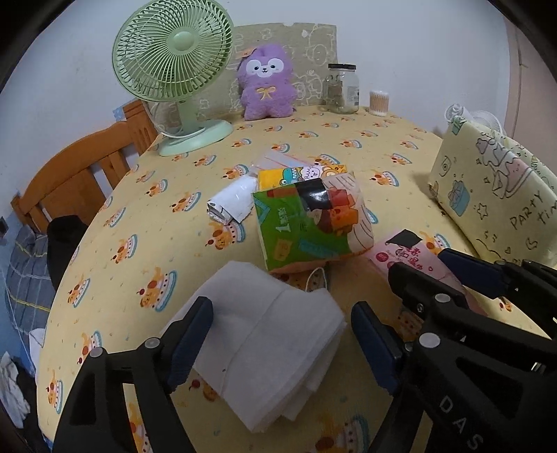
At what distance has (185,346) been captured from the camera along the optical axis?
0.072m

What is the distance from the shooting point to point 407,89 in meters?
0.505

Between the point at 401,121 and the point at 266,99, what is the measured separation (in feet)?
1.158

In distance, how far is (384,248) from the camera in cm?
13.2

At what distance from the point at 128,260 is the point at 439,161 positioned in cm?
33.1

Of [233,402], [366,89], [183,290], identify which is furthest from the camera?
[366,89]

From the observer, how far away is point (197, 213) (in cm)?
21.2

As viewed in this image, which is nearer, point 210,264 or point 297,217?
point 297,217

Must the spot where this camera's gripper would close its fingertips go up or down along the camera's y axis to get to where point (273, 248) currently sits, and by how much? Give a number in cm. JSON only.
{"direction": "up", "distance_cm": 3.2}

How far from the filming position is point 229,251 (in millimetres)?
171

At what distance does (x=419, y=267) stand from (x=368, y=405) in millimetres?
87

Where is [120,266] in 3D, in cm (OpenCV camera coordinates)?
(-15.9, 2.2, 16.9)

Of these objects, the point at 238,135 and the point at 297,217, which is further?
the point at 238,135

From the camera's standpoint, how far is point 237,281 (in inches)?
4.82

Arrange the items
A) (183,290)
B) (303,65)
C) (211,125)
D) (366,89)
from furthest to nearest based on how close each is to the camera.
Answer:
(366,89)
(303,65)
(211,125)
(183,290)

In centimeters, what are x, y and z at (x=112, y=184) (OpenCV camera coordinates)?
(-58.1, -20.3, 55.3)

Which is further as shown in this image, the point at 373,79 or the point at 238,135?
the point at 373,79

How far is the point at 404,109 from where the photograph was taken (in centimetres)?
56.4

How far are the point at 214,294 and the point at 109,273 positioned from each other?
0.140 meters

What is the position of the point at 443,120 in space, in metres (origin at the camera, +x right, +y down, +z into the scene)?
(0.680, -0.514, 0.587)

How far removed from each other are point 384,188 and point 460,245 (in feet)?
0.347

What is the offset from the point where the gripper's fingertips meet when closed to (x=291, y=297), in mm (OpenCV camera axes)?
(6, -7, -22)

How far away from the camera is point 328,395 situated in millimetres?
91

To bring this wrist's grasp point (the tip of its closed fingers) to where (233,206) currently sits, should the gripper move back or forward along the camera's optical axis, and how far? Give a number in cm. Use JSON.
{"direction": "forward", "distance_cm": 5.6}

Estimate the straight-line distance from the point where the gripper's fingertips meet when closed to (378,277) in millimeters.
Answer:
71

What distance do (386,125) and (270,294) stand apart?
0.479 meters

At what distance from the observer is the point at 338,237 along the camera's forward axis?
0.128m
